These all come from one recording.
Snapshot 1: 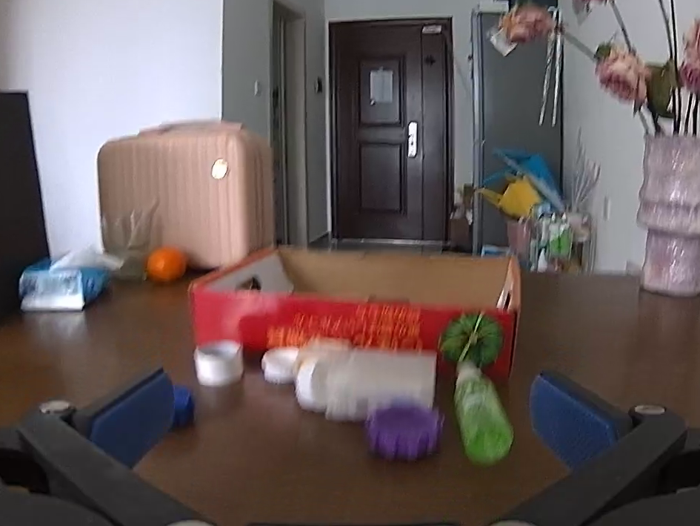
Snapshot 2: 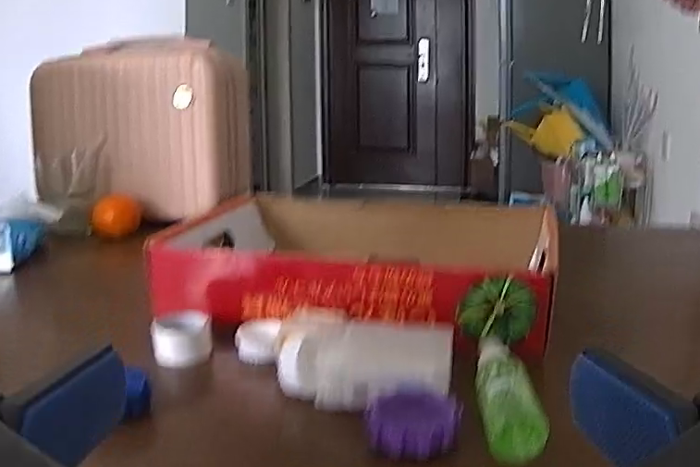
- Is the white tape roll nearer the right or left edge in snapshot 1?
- left
